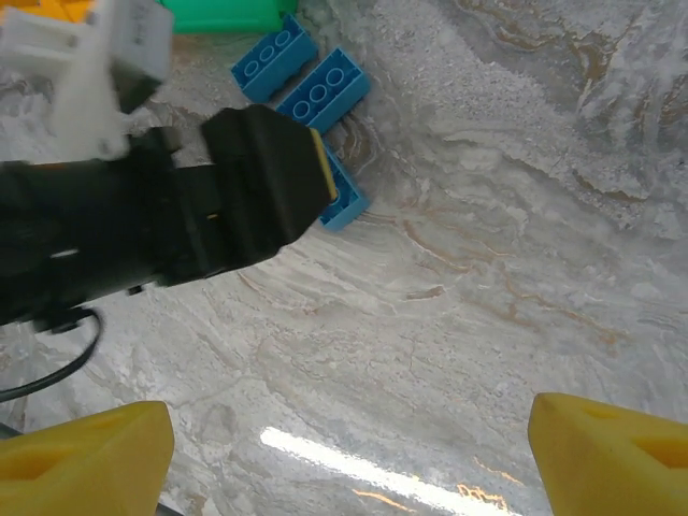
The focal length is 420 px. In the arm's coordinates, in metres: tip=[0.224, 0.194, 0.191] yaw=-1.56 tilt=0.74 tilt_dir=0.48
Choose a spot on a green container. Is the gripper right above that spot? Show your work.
Green container: pixel (197, 16)
Where the gripper would land: (463, 369)
Gap right in the picture ≈ -0.175 m
Gap up in the picture ≈ 0.271 m
Picture right, in the arm's axes = (cos(yaw), sin(yaw)) = (cos(-1.56), sin(-1.56)) = (0.011, -1.000)
Picture up, in the arm's axes = (-sin(yaw), cos(yaw)) = (1.000, 0.011)
Move = gap right × picture right + gap up × picture up = -0.175 × (0.011, -1.000) + 0.271 × (1.000, 0.011) = (0.269, 0.178) m
Target = tip + move = (0.224, 0.194) + (0.269, 0.178) = (0.493, 0.372) m
Distance to move = √(0.269² + 0.178²) = 0.323 m
Lined up (within 0.02 m)? 0.323 ≥ 0.02, so no
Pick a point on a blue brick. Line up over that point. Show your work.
Blue brick: pixel (281, 54)
Where the gripper would land: (463, 369)
Gap right in the picture ≈ -0.107 m
Gap up in the picture ≈ 0.223 m
Picture right, in the arm's axes = (cos(yaw), sin(yaw)) = (cos(-1.56), sin(-1.56)) = (0.011, -1.000)
Picture up, in the arm's axes = (-sin(yaw), cos(yaw)) = (1.000, 0.011)
Move = gap right × picture right + gap up × picture up = -0.107 × (0.011, -1.000) + 0.223 × (1.000, 0.011) = (0.222, 0.109) m
Target = tip + move = (0.224, 0.194) + (0.222, 0.109) = (0.446, 0.303) m
Distance to move = √(0.222² + 0.109²) = 0.247 m
Lined up before moving (within 0.02 m)? 0.247 ≥ 0.02, so no
